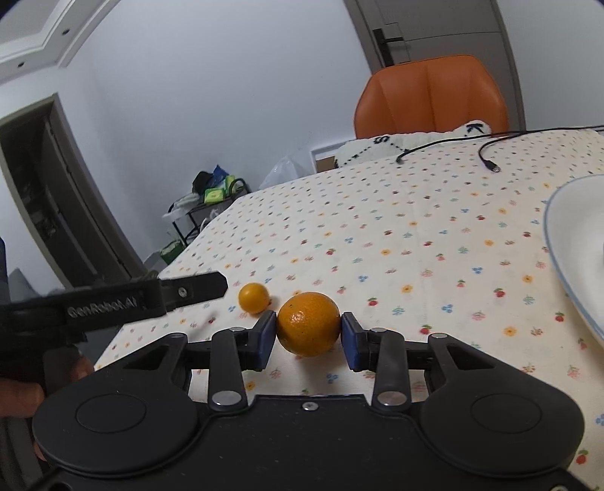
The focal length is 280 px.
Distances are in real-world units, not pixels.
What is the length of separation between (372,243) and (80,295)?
8.75 inches

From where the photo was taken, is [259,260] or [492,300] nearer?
[492,300]

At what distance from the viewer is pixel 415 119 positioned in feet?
2.460

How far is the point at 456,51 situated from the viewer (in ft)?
3.607

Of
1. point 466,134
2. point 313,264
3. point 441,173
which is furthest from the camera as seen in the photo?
point 466,134

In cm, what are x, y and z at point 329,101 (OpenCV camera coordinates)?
(10.6, -85.1, 146.1)

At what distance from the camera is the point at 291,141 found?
5.398 ft

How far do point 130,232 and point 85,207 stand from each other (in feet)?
1.853

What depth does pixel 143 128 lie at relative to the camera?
1.761m

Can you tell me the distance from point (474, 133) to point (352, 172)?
1.347 ft

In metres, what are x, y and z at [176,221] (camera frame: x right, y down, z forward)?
(-1.010, -0.211, 1.944)

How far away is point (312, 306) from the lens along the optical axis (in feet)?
0.433

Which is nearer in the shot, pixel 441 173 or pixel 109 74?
pixel 441 173

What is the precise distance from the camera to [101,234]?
217.0cm

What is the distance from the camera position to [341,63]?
51.63 inches

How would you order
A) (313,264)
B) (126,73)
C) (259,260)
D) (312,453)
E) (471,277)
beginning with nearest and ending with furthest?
(312,453) → (471,277) → (313,264) → (259,260) → (126,73)

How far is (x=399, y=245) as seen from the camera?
0.231 m

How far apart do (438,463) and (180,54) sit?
6.892 ft

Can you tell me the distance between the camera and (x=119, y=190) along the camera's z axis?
2156mm

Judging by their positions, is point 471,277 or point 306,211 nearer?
point 471,277

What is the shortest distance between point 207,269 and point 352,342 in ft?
0.847

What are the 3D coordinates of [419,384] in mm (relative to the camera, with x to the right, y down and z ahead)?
(52, 64, 117)

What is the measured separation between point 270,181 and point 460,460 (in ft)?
5.244
